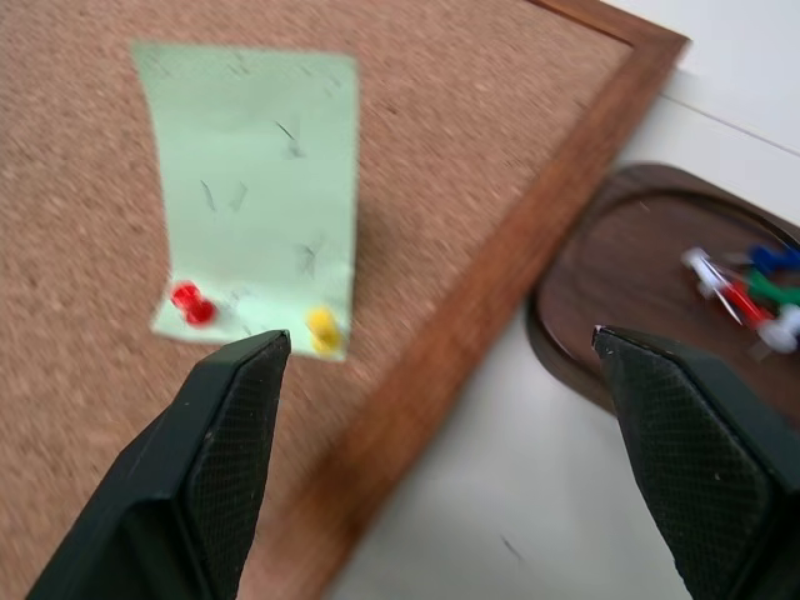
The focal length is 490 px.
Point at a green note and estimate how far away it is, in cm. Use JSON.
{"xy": [256, 125], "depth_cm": 11.5}
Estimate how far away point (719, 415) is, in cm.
6.6
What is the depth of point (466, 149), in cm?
16.6
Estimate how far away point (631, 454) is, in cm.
9.0
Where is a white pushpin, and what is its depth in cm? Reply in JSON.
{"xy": [779, 334], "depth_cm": 13.8}
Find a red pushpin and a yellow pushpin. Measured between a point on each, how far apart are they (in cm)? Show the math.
Red pushpin: at (198, 311), depth ≈ 12.5 cm
Yellow pushpin: at (326, 336), depth ≈ 12.5 cm
Difference across the image ≈ 3.3 cm
Depth difference = 12.5 - 12.5 = 0.0 cm
Distance = sqrt(difference across the image^2 + depth difference^2) = sqrt(3.3^2 + 0.0^2) = 3.3 cm
